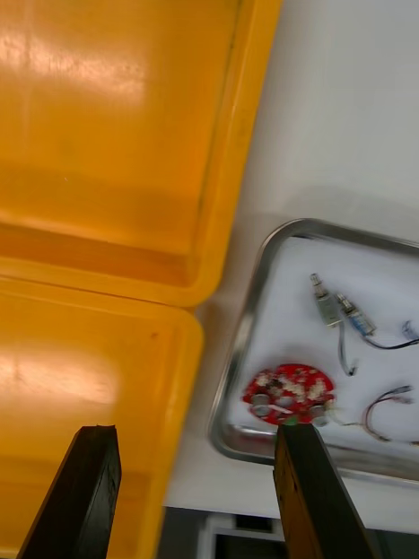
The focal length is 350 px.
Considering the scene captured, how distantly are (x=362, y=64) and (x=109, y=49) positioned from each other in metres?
0.198

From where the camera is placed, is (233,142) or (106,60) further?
(106,60)

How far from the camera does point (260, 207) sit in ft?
1.018

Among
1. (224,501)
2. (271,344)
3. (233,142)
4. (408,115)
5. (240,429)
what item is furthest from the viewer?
(224,501)

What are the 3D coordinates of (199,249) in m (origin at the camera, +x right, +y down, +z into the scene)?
(-0.008, -0.022, 0.267)

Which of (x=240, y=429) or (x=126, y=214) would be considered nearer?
(x=126, y=214)

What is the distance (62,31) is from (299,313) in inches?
12.13

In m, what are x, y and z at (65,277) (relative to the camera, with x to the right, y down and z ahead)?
(-0.105, -0.001, 0.254)

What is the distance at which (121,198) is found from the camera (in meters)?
0.299

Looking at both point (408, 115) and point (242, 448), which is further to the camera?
point (242, 448)

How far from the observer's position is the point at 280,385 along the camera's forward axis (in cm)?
35.7

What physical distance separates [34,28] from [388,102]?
283 mm

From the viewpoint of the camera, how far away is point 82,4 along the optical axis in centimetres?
25.0

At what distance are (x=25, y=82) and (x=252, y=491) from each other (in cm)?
48.0

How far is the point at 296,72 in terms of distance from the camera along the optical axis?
274 mm

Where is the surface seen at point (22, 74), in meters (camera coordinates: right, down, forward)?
(-0.145, -0.159, 0.263)

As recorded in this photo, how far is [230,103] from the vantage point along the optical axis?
23.5 centimetres

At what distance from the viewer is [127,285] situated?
257 millimetres

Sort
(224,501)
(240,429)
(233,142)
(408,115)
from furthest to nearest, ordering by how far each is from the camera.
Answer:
1. (224,501)
2. (240,429)
3. (408,115)
4. (233,142)

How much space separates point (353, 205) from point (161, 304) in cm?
19.1

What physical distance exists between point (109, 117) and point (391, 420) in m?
0.416

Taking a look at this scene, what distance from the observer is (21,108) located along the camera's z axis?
0.271 metres

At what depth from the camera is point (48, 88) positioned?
267 millimetres
